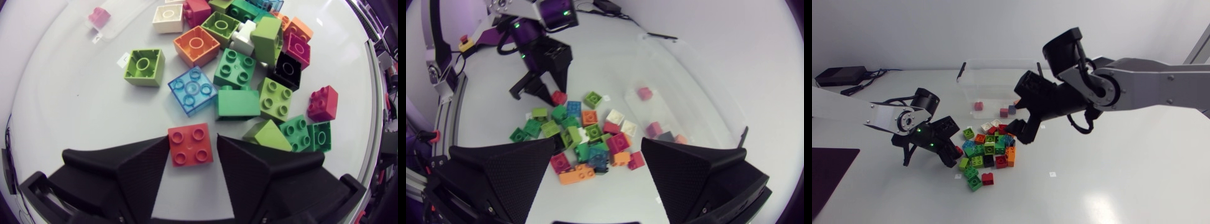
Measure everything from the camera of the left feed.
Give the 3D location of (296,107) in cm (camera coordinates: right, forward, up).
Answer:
(11.1, 12.2, -0.6)

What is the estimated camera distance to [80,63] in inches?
6.20

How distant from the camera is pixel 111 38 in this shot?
161mm

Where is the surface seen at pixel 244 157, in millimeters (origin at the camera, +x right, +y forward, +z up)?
(24, 59, -26)

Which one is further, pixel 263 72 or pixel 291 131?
pixel 263 72

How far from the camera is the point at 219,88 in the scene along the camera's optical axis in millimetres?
131

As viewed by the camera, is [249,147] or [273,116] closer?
[249,147]

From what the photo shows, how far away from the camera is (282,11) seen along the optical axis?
6.23 inches

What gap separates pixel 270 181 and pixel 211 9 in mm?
161

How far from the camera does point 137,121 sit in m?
0.130

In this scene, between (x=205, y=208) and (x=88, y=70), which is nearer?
(x=205, y=208)

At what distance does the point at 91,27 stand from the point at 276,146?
30.9 cm

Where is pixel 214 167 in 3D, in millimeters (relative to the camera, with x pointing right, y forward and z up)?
(19, 115, -59)

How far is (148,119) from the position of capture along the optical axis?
0.426 feet

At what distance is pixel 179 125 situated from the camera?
0.126 m

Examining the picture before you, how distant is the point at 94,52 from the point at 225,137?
0.200 m

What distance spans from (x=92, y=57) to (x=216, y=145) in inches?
7.72

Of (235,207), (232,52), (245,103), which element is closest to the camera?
(235,207)

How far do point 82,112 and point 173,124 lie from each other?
12.2 centimetres

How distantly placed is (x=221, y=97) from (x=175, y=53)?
77 millimetres

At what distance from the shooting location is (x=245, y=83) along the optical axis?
113mm

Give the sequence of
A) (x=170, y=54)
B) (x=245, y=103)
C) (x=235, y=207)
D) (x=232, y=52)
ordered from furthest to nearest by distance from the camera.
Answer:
(x=170, y=54) → (x=232, y=52) → (x=245, y=103) → (x=235, y=207)

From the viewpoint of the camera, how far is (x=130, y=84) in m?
0.141
